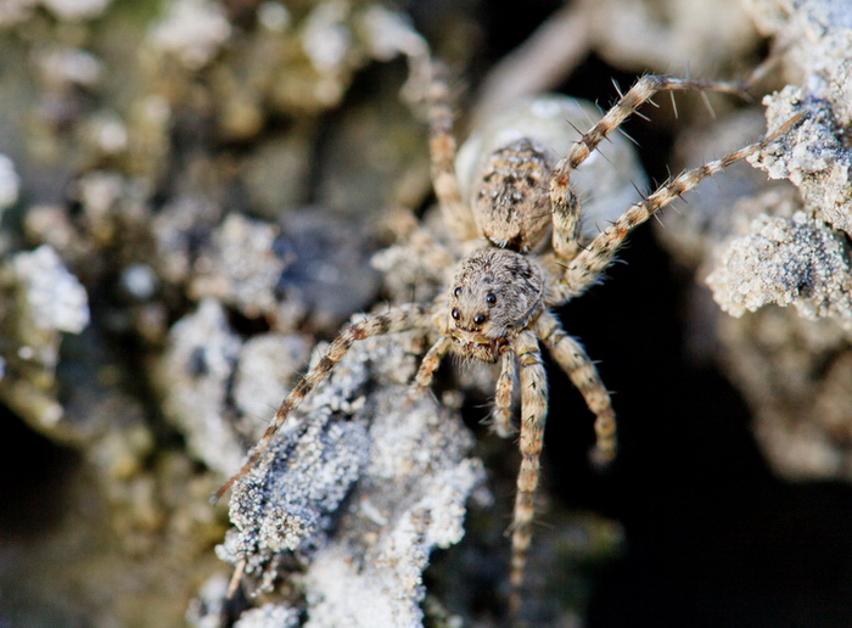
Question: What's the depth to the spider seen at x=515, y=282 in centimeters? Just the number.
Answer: 3.5

